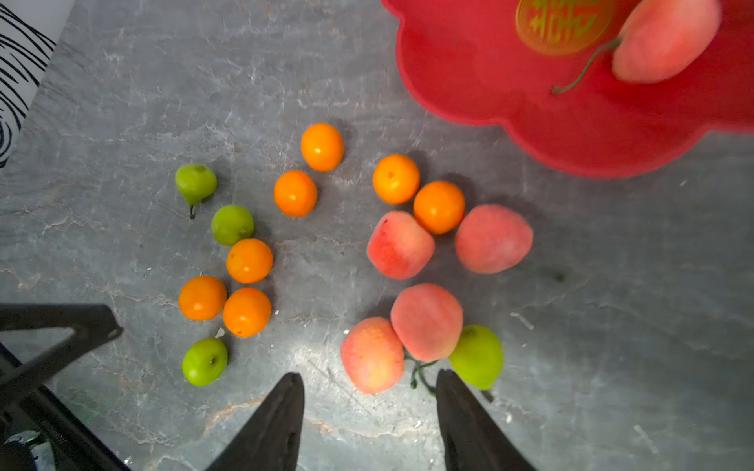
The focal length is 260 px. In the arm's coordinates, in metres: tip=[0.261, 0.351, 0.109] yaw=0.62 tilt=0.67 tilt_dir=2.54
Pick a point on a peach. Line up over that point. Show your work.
Peach: at (370, 349)
Where the gripper would land: (399, 342)
Offset right in the image: about -0.017 m
Offset up in the image: about -0.004 m
Image right, in the arm's axes = (cos(yaw), sin(yaw)) = (cos(0.62), sin(0.62)) = (0.814, 0.581)
Image up, in the arm's axes = (-sin(yaw), cos(yaw)) = (-0.581, 0.814)
Move = offset right * image right + offset up * image up = -0.017 * (0.814, 0.581) + (-0.004) * (-0.581, 0.814) = (-0.012, -0.013) m
New position = tip + move = (0.261, 0.351) + (-0.012, -0.013) = (0.249, 0.338) m
Length of the move = sqrt((-0.012)^2 + (-0.013)^2) = 0.018 m
Lined up before the move (within 0.02 m)? 0.018 < 0.02, so yes
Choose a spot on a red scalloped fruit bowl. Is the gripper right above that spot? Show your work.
Red scalloped fruit bowl: at (480, 66)
Where the gripper would land: (399, 342)
Offset right in the image: about 0.059 m
Offset up in the image: about 0.180 m
Image right, in the arm's axes = (cos(yaw), sin(yaw)) = (cos(0.62), sin(0.62)) = (0.814, 0.581)
Image up, in the arm's axes = (-sin(yaw), cos(yaw)) = (-0.581, 0.814)
Move = offset right * image right + offset up * image up = 0.059 * (0.814, 0.581) + 0.180 * (-0.581, 0.814) = (-0.057, 0.181) m
New position = tip + move = (0.261, 0.351) + (-0.057, 0.181) = (0.204, 0.532) m
Length of the move = sqrt((-0.057)^2 + 0.181^2) = 0.190 m
Lined up (within 0.02 m)? 0.190 >= 0.02, so no
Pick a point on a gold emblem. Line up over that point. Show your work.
Gold emblem: at (559, 26)
Where the gripper would land: (399, 342)
Offset right in the image: about 0.111 m
Offset up in the image: about 0.198 m
Image right, in the arm's axes = (cos(yaw), sin(yaw)) = (cos(0.62), sin(0.62)) = (0.814, 0.581)
Image up, in the arm's axes = (-sin(yaw), cos(yaw)) = (-0.581, 0.814)
Move = offset right * image right + offset up * image up = 0.111 * (0.814, 0.581) + 0.198 * (-0.581, 0.814) = (-0.025, 0.226) m
New position = tip + move = (0.261, 0.351) + (-0.025, 0.226) = (0.236, 0.577) m
Length of the move = sqrt((-0.025)^2 + 0.226^2) = 0.227 m
Lined up before the move (within 0.02 m)? 0.227 >= 0.02, so no
